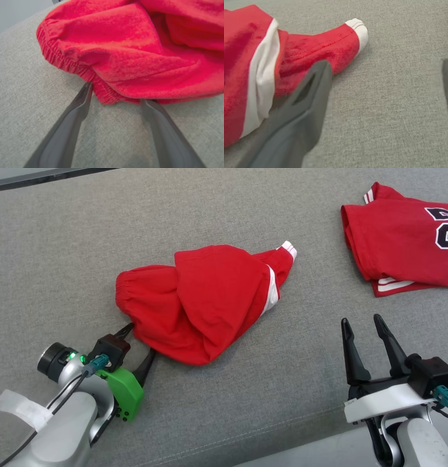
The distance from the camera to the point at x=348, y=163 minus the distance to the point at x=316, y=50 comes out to -4.6 centimetres.
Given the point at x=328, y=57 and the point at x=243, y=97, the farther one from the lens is the point at x=328, y=57.
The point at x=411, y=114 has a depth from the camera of 21.8 centimetres.
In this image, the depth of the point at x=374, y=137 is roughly 21.3 centimetres.
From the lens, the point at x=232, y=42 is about 20.4 centimetres away.
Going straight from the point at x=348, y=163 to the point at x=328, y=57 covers 9.2 centimetres.
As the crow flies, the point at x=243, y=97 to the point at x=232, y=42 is 4.0 centimetres.
